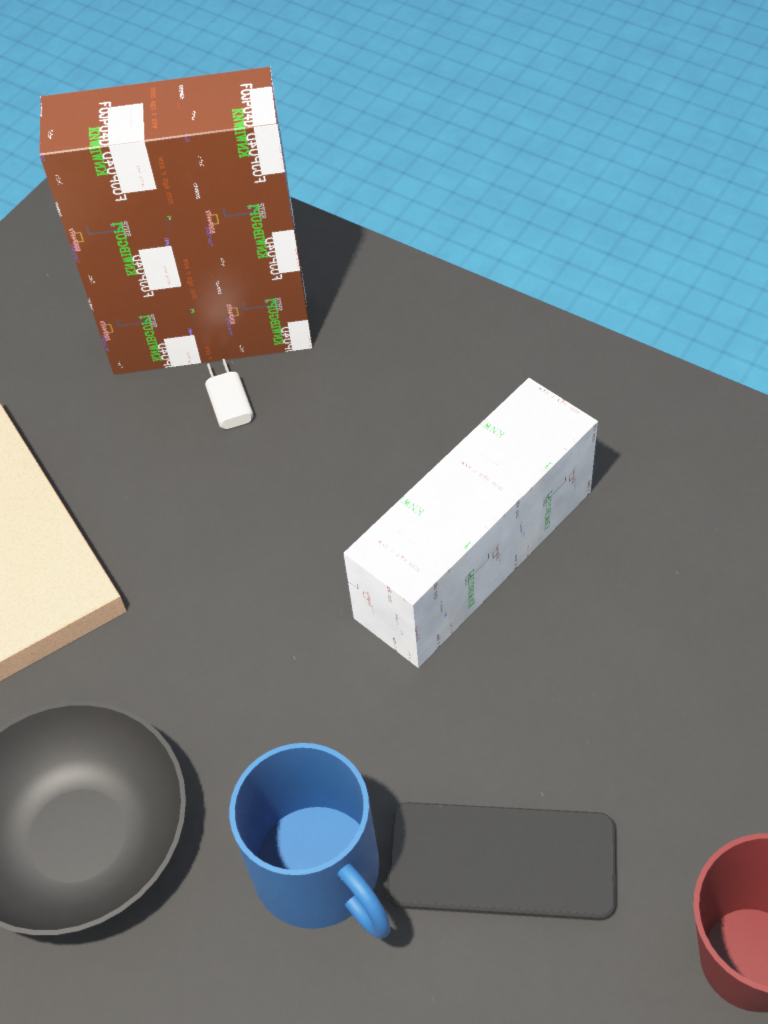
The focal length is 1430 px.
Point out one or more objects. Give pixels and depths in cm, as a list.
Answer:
- phone (502, 861): 89.1 cm
- charger (228, 399): 110.3 cm

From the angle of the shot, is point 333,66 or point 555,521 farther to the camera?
point 333,66

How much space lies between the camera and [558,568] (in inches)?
40.09

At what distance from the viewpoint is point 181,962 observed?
876 mm

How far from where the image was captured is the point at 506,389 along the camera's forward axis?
111.3 cm

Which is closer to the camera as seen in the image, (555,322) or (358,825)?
(358,825)

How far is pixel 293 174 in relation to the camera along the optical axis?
2190mm

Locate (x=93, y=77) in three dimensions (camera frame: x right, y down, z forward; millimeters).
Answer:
(-478, -716, 2349)

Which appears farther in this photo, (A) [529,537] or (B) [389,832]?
(A) [529,537]

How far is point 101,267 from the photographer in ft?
3.435

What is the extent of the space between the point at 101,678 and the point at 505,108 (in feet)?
4.963

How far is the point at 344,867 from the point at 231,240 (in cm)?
46.8

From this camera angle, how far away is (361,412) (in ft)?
3.638

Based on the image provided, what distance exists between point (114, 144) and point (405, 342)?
29.6cm

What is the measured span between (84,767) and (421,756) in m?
0.223

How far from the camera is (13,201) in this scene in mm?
2194

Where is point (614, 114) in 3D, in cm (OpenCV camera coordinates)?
(35.9, -61.9, 222.2)

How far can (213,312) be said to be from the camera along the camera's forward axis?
1100 mm
